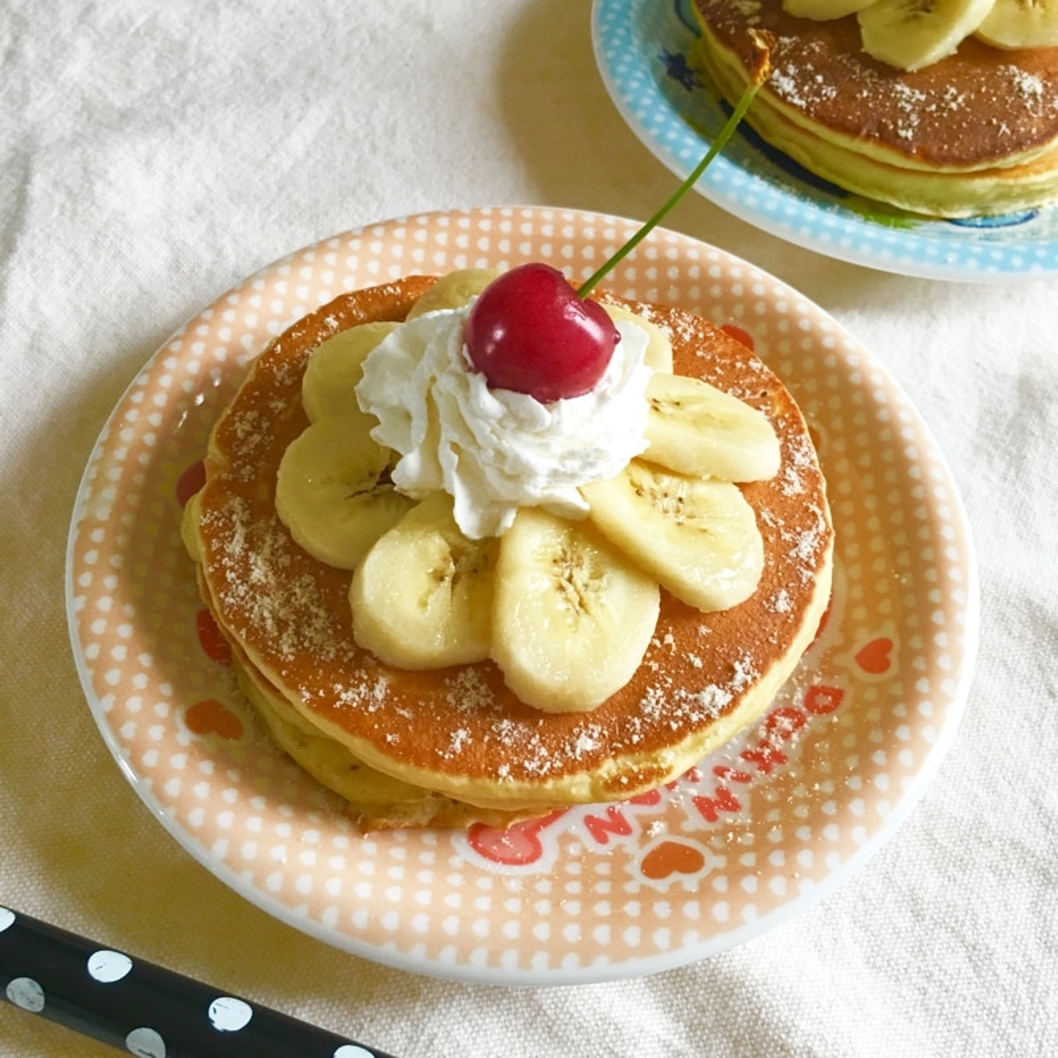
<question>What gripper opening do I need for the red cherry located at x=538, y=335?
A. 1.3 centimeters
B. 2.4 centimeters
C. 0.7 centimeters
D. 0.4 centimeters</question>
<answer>B</answer>
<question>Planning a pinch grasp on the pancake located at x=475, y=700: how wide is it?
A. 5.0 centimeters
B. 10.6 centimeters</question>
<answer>B</answer>
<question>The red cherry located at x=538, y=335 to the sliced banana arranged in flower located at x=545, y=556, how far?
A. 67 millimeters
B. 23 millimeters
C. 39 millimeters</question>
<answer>C</answer>
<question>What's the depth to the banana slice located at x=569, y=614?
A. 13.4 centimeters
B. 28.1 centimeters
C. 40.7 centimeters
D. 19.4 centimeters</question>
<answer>B</answer>
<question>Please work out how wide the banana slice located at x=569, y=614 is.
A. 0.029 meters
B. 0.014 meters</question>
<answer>A</answer>
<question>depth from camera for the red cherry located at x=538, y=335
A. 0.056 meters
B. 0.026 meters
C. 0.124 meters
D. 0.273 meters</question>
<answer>D</answer>
